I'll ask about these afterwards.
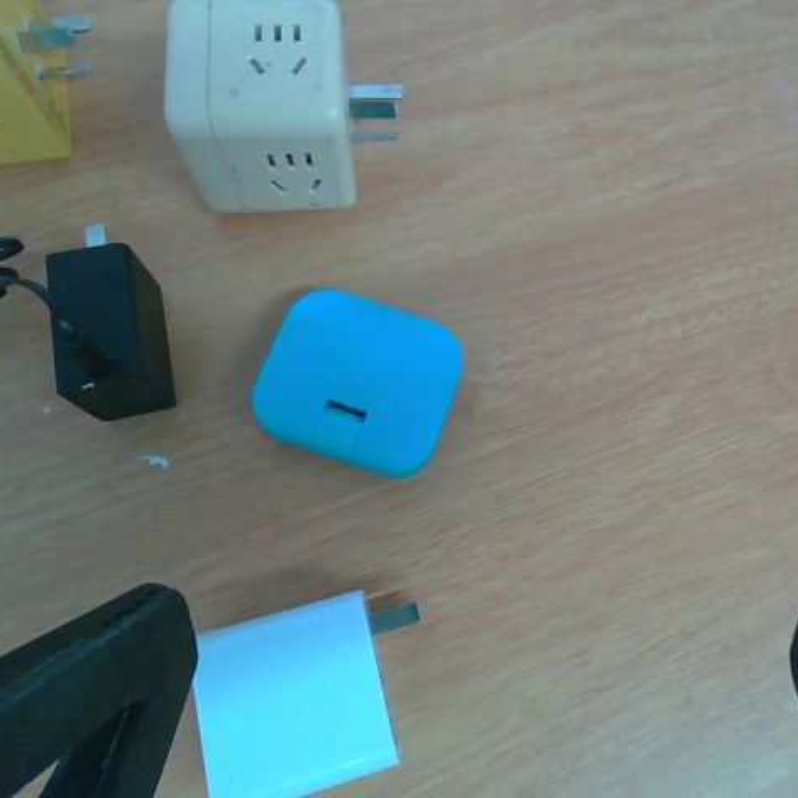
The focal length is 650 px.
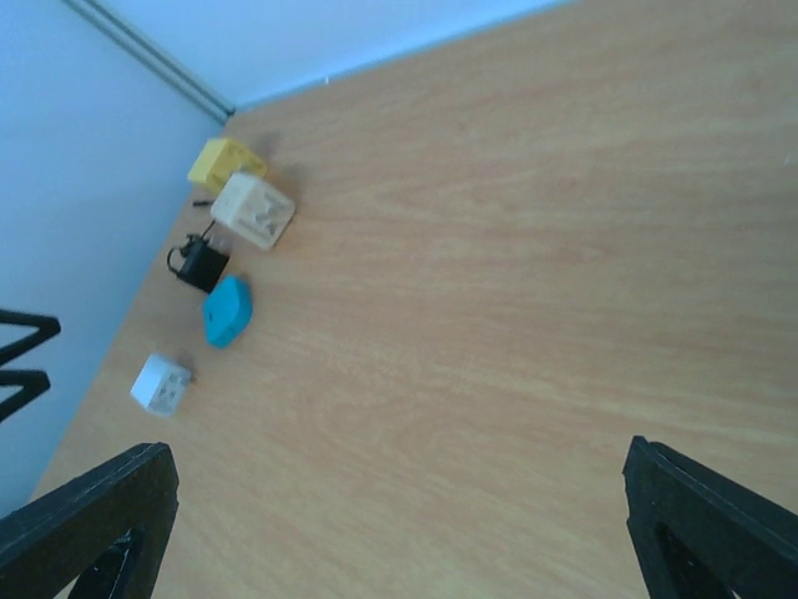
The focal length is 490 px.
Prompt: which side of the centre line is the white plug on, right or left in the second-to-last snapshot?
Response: left

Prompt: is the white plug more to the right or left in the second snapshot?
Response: left

